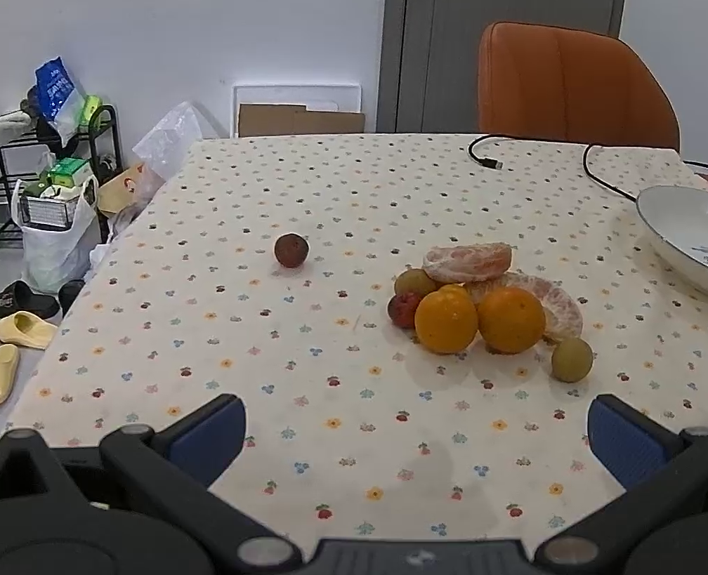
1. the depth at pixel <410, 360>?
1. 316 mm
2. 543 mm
1.
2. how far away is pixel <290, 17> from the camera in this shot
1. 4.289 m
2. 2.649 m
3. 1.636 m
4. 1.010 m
3.
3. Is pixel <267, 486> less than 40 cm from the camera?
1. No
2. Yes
2.
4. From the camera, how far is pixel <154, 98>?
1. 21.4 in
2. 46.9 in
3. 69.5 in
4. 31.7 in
3.
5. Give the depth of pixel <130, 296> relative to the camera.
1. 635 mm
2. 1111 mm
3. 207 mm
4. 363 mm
4.
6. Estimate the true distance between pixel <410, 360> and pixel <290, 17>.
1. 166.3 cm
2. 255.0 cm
1.
